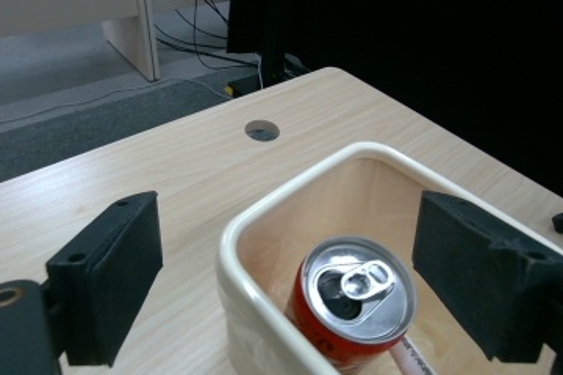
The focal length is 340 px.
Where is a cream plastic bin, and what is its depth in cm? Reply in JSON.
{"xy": [354, 197], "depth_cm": 26.5}
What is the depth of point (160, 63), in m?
1.872
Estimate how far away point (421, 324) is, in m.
0.277
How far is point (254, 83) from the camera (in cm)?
175.5
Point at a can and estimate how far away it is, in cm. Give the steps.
Location: (351, 307)
Endpoints: (309, 253), (394, 342)
Apparent size = √((394 − 309)² + (342 − 253)²) = 123 px
Physical size ≈ 5.3 cm
Distance from the camera = focal length × physical size / apparent size = 340 × 5.3 / 123 = 14.7 cm
